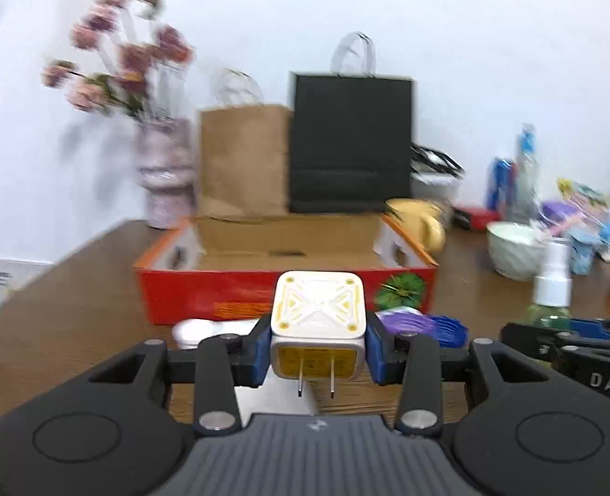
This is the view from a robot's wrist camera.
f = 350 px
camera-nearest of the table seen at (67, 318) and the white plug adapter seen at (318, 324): The white plug adapter
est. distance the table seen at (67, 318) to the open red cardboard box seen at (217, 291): 218 mm
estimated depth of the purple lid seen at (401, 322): 300 mm
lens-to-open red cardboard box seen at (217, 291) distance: 354 mm
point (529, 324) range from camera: 167 mm
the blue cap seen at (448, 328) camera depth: 325 mm
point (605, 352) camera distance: 97 mm
